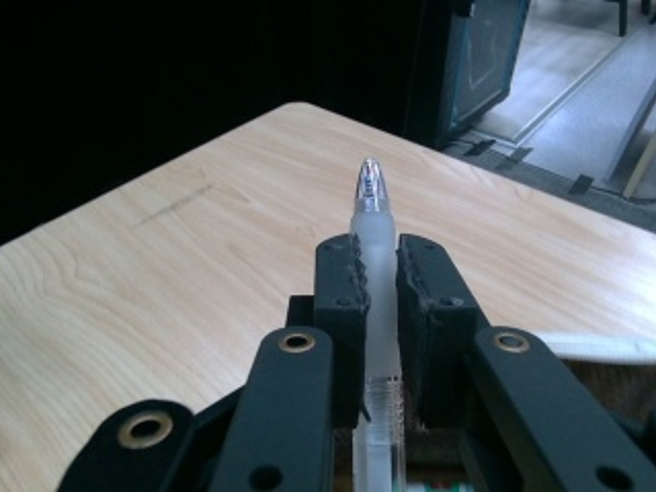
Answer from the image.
depth of the table located at 160,277 (centimeters) = 37
range to pixel 519,66 (centimeters) = 226
pixel 585,324 distance to camera (centimeters) = 32
camera-nearest of pixel 634,93 and pixel 240,76 = pixel 240,76
